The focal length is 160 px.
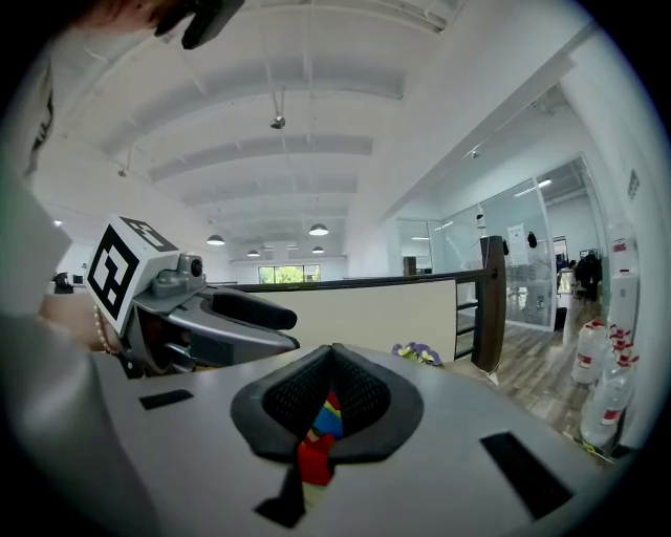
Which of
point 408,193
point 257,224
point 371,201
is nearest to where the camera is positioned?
point 408,193

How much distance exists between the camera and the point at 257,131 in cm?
230.7

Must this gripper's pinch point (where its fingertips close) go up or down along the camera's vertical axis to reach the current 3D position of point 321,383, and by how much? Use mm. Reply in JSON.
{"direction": "down", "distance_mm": 22}

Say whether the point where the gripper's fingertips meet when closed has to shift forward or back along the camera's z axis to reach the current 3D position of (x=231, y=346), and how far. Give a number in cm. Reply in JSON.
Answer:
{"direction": "back", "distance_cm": 2.0}

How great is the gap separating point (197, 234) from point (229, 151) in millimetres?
3301

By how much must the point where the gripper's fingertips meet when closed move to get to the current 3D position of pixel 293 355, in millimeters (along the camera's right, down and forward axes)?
(-18, 3, -17)

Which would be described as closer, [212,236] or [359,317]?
[359,317]

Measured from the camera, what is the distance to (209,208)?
408.2 centimetres

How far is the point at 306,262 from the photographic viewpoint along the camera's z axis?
5.868 m

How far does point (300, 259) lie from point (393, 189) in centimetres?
428.0

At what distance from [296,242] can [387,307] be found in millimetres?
5942

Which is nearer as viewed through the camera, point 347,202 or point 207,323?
point 207,323

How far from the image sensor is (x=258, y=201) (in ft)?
14.085

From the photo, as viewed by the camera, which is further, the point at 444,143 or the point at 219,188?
the point at 219,188

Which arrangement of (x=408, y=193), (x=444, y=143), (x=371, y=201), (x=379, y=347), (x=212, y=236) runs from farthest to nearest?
(x=212, y=236), (x=371, y=201), (x=408, y=193), (x=444, y=143), (x=379, y=347)

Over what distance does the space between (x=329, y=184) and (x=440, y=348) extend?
4.279 metres

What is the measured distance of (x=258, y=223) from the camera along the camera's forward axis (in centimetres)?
527.1

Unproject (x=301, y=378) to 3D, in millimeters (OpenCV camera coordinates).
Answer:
(-16, 57, 70)

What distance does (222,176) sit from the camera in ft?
10.450

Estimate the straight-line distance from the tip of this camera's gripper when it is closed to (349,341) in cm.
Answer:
66.2

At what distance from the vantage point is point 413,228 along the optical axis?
370.9 cm

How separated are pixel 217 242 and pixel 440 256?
6081 mm

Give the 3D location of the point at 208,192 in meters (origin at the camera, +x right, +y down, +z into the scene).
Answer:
(-3.540, -2.076, 3.561)

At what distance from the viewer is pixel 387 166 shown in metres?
2.479

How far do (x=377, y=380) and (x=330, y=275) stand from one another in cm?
570.5

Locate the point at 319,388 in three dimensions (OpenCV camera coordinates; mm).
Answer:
(-9, 76, 84)

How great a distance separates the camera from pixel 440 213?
3489 mm
